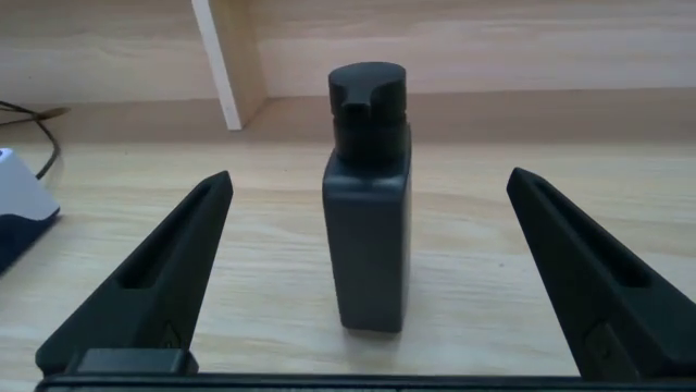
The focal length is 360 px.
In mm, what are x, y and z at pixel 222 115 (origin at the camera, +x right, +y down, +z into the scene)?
(-164, -106, 469)

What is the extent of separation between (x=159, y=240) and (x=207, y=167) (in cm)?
30.1

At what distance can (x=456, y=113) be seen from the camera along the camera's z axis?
40.7 centimetres

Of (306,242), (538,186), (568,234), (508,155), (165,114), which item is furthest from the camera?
(165,114)

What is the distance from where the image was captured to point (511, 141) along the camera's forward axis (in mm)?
355

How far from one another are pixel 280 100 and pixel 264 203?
0.708 feet

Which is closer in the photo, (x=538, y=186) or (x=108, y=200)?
(x=538, y=186)

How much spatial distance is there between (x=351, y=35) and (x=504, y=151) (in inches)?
8.60

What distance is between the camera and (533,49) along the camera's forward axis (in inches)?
15.72

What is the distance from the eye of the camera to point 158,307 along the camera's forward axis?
74 mm

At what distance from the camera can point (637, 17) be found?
36.6 centimetres

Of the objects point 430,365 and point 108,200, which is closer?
point 430,365

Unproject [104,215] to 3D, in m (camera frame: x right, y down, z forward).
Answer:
(-0.221, 0.016, 0.325)

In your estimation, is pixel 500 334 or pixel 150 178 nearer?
pixel 500 334

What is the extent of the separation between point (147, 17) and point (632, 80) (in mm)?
590

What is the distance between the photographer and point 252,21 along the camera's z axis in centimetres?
42.5

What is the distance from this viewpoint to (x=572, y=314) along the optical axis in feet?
0.296

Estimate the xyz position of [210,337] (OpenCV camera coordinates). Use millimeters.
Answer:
(-83, 84, 216)

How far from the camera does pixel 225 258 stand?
0.873 ft

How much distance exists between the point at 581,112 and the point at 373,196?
1.162ft

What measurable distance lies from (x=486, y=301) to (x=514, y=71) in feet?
1.020

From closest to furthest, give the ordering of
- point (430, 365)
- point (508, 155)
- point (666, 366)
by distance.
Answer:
1. point (666, 366)
2. point (430, 365)
3. point (508, 155)

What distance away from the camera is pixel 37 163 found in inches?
16.34
